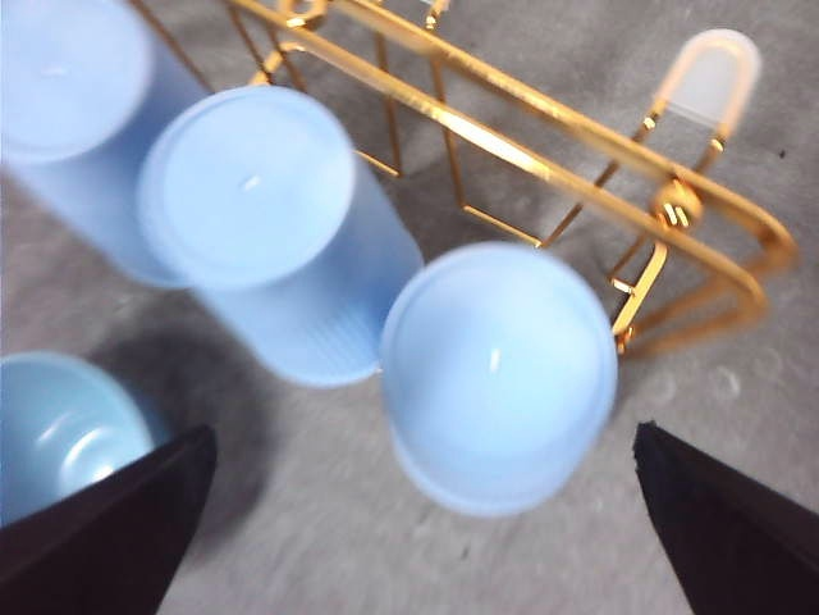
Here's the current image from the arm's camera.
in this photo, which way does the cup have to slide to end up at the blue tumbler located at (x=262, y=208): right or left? Left
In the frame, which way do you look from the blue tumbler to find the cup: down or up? Down
